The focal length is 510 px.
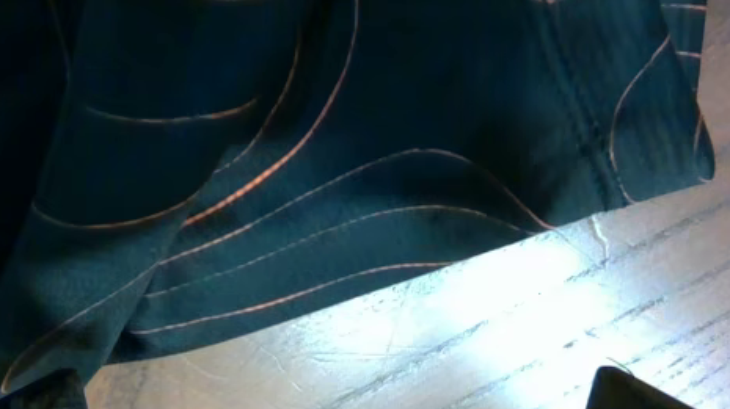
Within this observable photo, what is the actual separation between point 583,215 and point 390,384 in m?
0.07

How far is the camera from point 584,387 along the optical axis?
14.2 centimetres

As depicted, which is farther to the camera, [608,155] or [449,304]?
[449,304]

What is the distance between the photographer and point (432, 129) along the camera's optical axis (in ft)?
0.30

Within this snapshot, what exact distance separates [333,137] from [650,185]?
60 millimetres

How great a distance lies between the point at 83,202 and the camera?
7.7 centimetres

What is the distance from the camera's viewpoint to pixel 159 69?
0.07 meters

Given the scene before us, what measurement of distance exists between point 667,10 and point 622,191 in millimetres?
33

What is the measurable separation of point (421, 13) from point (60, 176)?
0.06 meters

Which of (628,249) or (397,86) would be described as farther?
(628,249)

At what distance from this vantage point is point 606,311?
0.430 feet

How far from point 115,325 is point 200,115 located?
49 mm

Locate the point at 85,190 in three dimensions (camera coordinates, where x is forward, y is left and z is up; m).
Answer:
(0.077, 0.044, 0.002)

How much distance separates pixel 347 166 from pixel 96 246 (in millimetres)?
46

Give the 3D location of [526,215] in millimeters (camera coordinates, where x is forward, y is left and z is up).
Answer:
(104, -32, -2)

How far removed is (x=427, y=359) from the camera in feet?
0.44

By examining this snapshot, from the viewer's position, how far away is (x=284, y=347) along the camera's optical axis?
0.421ft

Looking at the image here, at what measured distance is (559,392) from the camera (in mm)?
142

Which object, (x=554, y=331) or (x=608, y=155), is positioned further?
(x=554, y=331)

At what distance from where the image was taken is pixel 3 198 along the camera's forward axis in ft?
0.27

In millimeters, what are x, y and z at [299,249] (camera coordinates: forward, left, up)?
(105, 14, -9)
